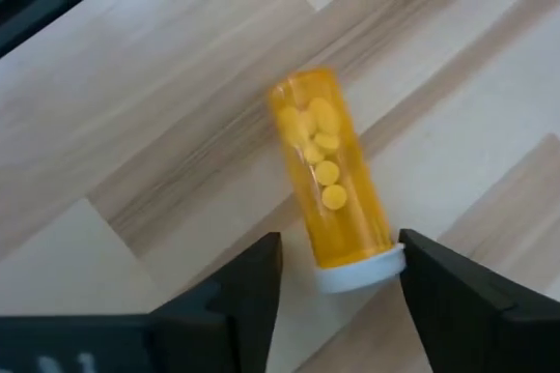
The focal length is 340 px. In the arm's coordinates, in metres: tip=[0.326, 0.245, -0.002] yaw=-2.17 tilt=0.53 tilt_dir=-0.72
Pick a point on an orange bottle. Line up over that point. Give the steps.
Orange bottle: pixel (333, 195)
Where the gripper would land: (340, 244)
Gap right in the picture ≈ -0.005 m
Gap up in the picture ≈ 0.014 m
Picture right, in the arm's axes = (cos(yaw), sin(yaw)) = (cos(-2.17), sin(-2.17)) = (-0.564, -0.826)
Picture up, in the arm's axes = (-sin(yaw), cos(yaw)) = (0.826, -0.564)
Move = gap right × picture right + gap up × picture up = -0.005 × (-0.564, -0.826) + 0.014 × (0.826, -0.564) = (0.014, -0.004) m
New position = tip + move = (0.326, 0.245) + (0.014, -0.004) = (0.340, 0.241) m
Length of the move = √(0.014² + (-0.004)²) = 0.015 m
Lined up already (within 0.02 m)? 0.015 < 0.02, so yes
